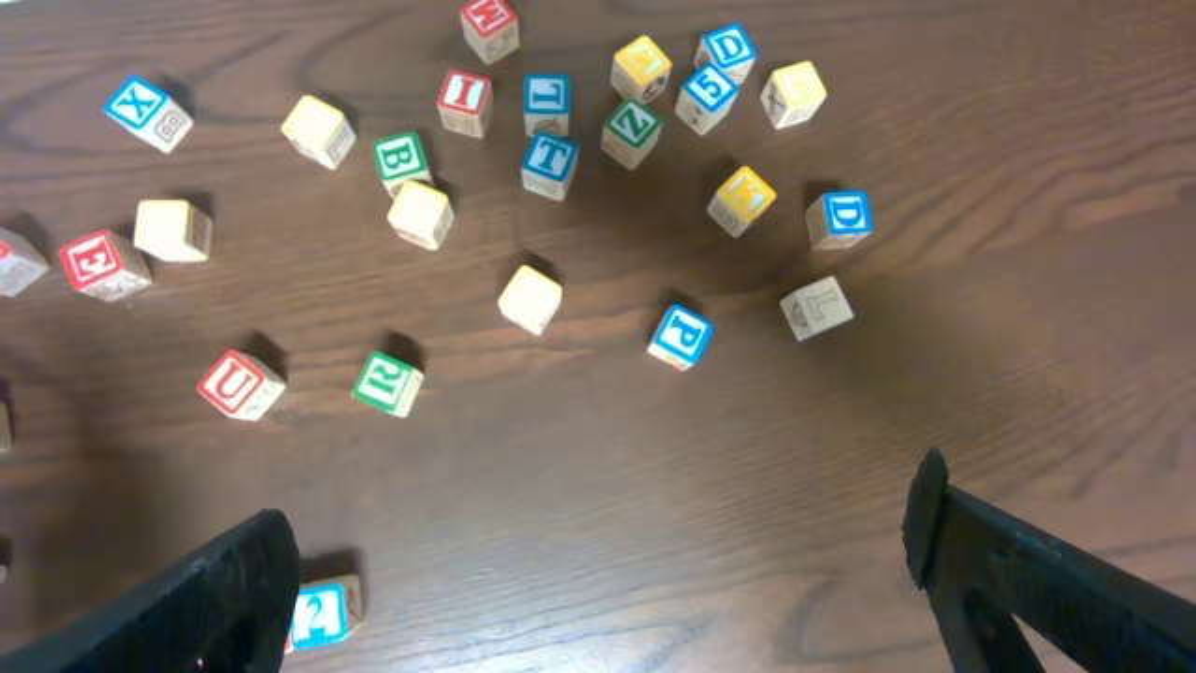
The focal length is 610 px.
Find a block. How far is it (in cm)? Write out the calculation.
Position in the image: (142, 109)
Edge pixels: (133, 135), (165, 94)
Span in the image = √((165 - 133)² + (135 - 94)²) = 52 px
Physical span ≈ 3.4 cm
Distance from the camera = focal length × physical span / span in the image = 610 × 3.4 / 52 = 39.9 cm
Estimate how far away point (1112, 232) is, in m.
0.452
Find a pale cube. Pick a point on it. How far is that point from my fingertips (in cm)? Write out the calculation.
Where the fingertips would meet: at (590, 556), depth ≈ 9.5 cm
Pale cube: at (815, 307), depth ≈ 39.1 cm
Forward = object depth - fingertip depth = 39.1 - 9.5 = 29.6 cm
Right of the fingertips ≈ 14.4 cm
Down from the fingertips ≈ -5.2 cm
Total distance = √(forward² + right² + down²) = √(29.6² + 14.4² + (-5.2)²) = 33.3 cm
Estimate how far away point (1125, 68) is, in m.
0.484
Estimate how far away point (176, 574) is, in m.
0.071
